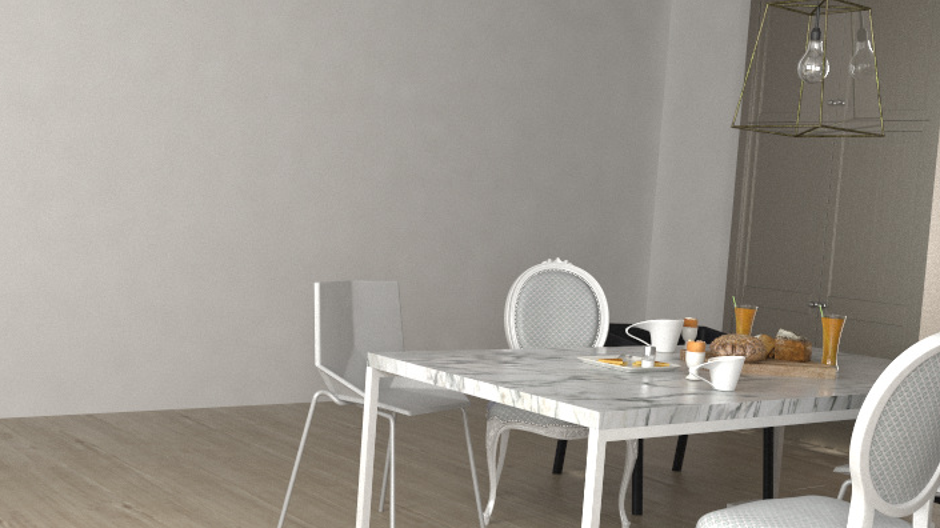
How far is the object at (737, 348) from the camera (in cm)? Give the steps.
Endpoints: (709, 344), (766, 352)
True size: about 16.0 cm
Size in pixels = sqrt((766 - 709)^2 + (352 - 344)^2) = 58 px
Focal length: about 1180 px
Depth = focal length * true size / size in pixels = 1180 * 16.0 / 58 = 325.5 cm
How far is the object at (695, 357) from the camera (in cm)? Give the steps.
Endpoints: (696, 340), (694, 380)
True size: about 10.2 cm
Size in pixels = sqrt((696 - 694)^2 + (380 - 340)^2) = 40 px
Depth = focal length * true size / size in pixels = 1180 * 10.2 / 40 = 300.9 cm
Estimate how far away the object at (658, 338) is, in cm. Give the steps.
Endpoints: (626, 331), (682, 331)
True size: about 17.0 cm
Size in pixels = 682 - 626 = 56 px
Depth = focal length * true size / size in pixels = 1180 * 17.0 / 56 = 358.2 cm
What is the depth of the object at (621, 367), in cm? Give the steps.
Endpoints: (585, 362), (679, 366)
True size: about 25.8 cm
Size in pixels = sqrt((679 - 585)^2 + (366 - 362)^2) = 94 px
Depth = focal length * true size / size in pixels = 1180 * 25.8 / 94 = 323.9 cm
